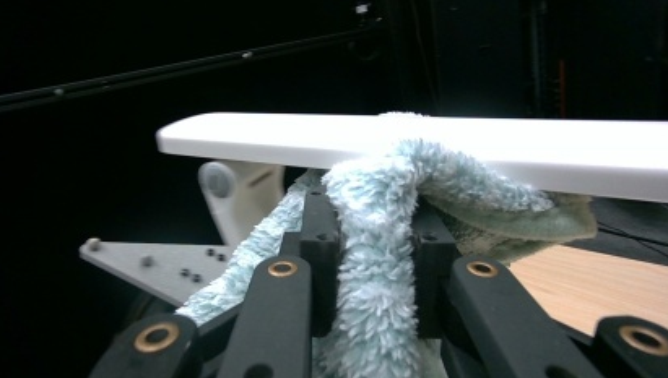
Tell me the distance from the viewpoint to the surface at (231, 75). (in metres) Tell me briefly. About 1.24m.
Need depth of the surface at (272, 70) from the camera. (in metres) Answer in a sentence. The surface at (272, 70) sits about 1.35m away.
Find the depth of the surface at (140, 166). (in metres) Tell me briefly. Somewhere near 1.08m.
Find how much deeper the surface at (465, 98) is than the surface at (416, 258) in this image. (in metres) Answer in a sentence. It's 1.61m farther away.
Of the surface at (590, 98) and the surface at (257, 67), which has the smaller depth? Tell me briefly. The surface at (257, 67).
